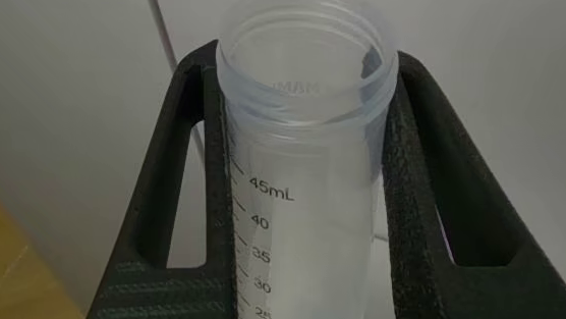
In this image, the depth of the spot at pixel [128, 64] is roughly 46.9 cm.
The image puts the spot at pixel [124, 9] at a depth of 41.6 cm.
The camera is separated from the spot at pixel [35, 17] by 47.9 cm.
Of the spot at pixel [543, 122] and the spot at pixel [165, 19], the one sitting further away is the spot at pixel [165, 19].
